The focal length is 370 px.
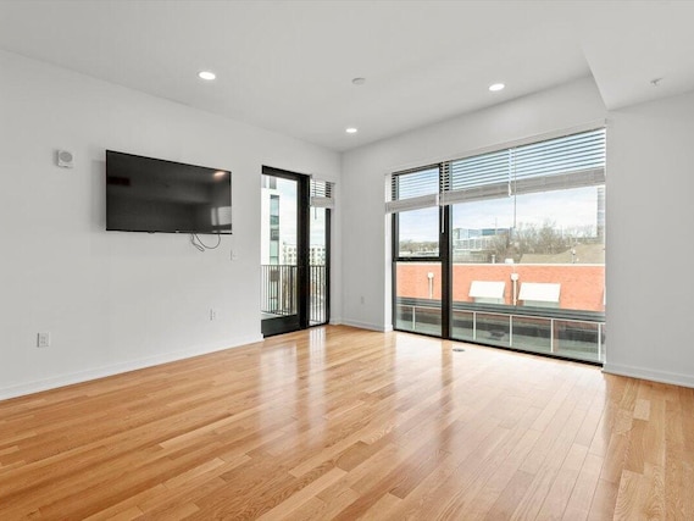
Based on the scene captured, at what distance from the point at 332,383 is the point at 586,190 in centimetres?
313

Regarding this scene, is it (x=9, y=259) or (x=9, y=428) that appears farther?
(x=9, y=259)

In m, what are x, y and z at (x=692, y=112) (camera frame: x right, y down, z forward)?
(2.88, -1.23, 3.12)

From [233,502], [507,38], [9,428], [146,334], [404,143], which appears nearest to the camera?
[233,502]

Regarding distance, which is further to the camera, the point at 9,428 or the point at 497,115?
the point at 497,115

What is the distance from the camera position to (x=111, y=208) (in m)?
3.38

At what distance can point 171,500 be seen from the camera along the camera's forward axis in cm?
165

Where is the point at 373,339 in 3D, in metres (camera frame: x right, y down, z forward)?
(0.35, 1.05, 4.86)

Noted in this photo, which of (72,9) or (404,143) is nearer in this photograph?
(72,9)

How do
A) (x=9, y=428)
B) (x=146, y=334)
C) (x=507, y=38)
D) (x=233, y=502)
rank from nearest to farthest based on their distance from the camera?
1. (x=233, y=502)
2. (x=9, y=428)
3. (x=507, y=38)
4. (x=146, y=334)

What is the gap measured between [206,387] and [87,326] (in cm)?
130

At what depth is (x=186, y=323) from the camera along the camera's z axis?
13.3 feet

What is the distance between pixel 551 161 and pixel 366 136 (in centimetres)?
240

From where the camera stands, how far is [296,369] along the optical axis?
360 cm

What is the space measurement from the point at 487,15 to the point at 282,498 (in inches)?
125

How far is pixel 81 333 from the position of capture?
10.8 ft

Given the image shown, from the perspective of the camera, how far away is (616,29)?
7.90ft

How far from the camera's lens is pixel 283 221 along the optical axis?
5.27 m

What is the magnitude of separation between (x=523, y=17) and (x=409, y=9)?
2.68ft

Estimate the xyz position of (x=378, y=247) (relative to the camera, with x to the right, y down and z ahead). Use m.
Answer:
(0.46, -0.20, 5.43)

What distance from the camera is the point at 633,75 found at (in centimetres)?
290

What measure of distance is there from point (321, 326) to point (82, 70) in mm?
4195

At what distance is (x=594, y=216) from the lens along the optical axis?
3.70 meters
